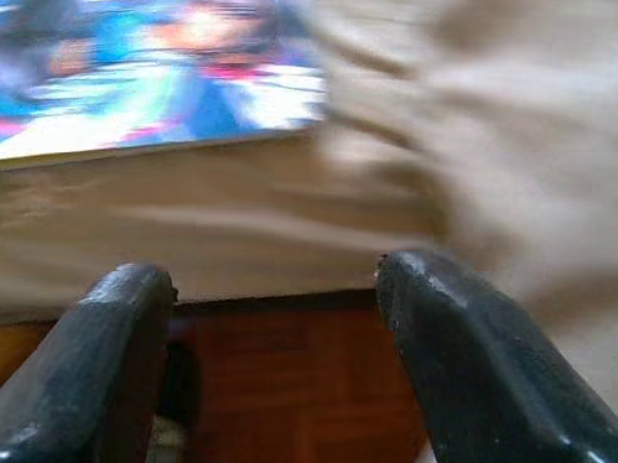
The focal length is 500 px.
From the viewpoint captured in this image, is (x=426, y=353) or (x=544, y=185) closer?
(x=426, y=353)

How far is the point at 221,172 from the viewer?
221 millimetres

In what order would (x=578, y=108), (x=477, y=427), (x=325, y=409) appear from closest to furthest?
(x=477, y=427) < (x=578, y=108) < (x=325, y=409)

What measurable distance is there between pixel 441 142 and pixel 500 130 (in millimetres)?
25

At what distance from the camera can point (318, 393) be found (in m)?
0.842

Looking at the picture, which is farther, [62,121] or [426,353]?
[62,121]

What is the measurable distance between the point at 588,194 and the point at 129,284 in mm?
145

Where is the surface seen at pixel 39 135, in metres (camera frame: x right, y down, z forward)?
(-0.117, -0.041, 0.205)

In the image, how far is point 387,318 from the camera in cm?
10.4

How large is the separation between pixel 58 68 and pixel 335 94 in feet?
0.400

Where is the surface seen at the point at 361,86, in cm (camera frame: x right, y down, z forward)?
(2.3, -6.6, 22.9)

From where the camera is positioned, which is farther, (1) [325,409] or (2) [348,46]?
(1) [325,409]

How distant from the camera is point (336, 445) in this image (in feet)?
2.756

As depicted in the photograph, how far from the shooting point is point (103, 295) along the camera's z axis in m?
0.074

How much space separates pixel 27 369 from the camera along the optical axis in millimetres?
58

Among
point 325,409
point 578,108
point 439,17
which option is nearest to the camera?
point 578,108

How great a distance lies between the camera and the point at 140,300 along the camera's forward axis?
75 millimetres

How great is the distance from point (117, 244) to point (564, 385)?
8.26 inches

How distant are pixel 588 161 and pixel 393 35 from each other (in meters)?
0.101

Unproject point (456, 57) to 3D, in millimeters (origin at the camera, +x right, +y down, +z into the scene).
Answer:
(55, -66, 193)

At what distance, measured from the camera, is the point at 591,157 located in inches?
6.29

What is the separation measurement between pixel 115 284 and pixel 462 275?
0.057 metres

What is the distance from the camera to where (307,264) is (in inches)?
9.75
